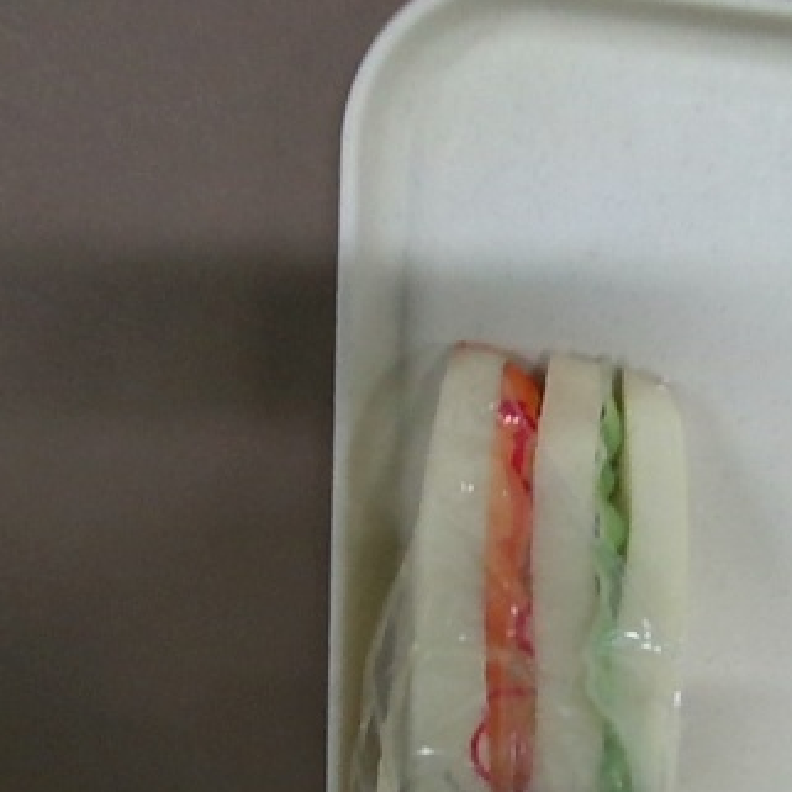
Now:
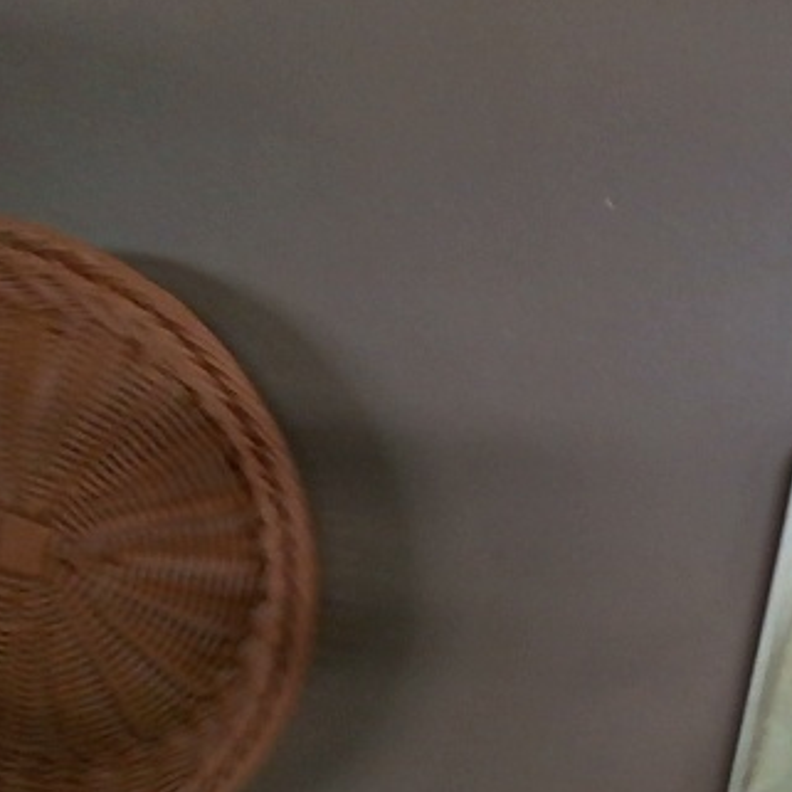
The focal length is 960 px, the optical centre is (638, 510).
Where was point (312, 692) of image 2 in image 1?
out of view
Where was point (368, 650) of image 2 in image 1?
out of view
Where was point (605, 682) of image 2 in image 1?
[21, 650]
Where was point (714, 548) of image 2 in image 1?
[204, 336]
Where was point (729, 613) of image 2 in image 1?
[263, 485]
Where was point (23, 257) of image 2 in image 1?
out of view
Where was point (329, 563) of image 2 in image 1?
out of view
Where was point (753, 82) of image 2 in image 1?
out of view
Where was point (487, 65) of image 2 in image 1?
out of view
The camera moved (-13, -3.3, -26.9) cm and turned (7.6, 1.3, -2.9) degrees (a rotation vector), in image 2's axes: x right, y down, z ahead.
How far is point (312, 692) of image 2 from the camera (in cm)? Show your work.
In image 1: out of view, so can't triangulate
Depth: about 47.1 cm
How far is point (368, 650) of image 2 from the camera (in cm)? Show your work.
In image 1: out of view, so can't triangulate
Depth: about 46.9 cm
